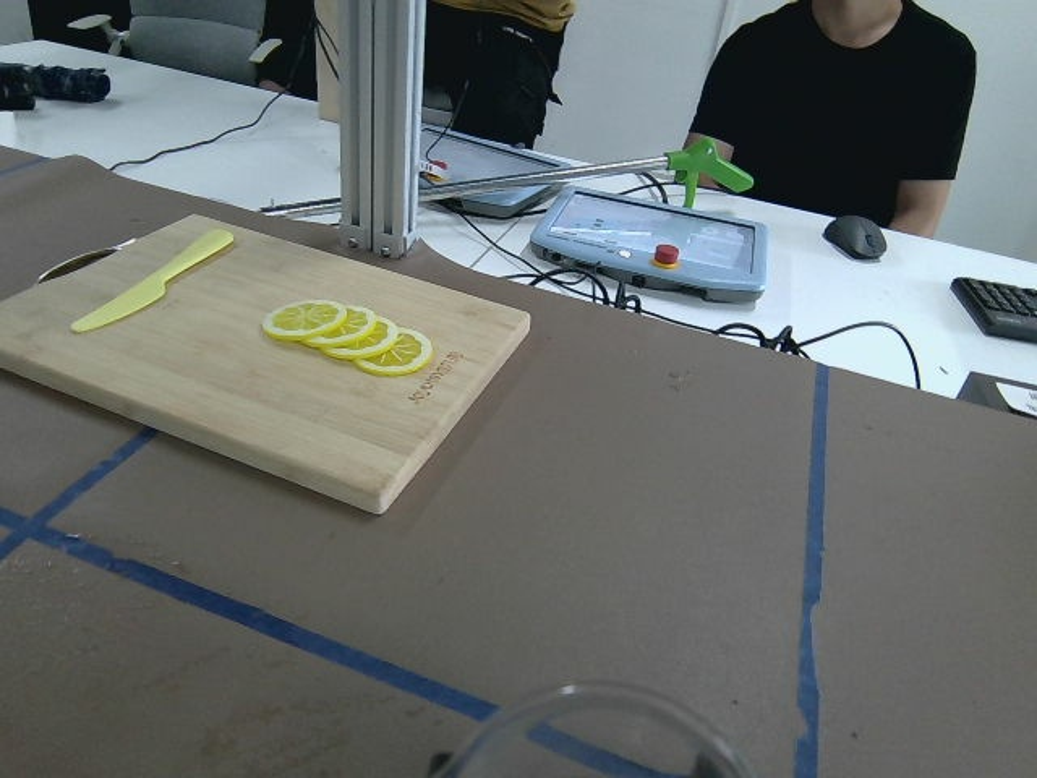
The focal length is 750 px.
Operator: In camera terms, the target is the mouse near [854, 235]: what left/right, up/down and forward/back move should the keyboard near [1002, 308] make to get there?
1) right 129 mm, down 120 mm, forward 137 mm
2) left 129 mm, down 120 mm, forward 137 mm
3) left 129 mm, up 120 mm, forward 137 mm
4) right 129 mm, up 120 mm, forward 137 mm
Robot: 3)
Operator: From this view, does the mouse appear narrower than 39 mm?
1) Yes
2) No
Robot: 2)
